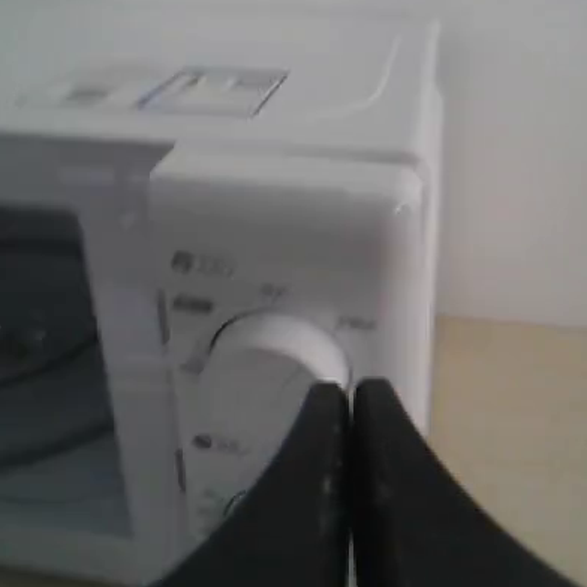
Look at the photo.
**Please find the distance between the microwave at 154,216 and the gripper's fingertips.**
5 inches.

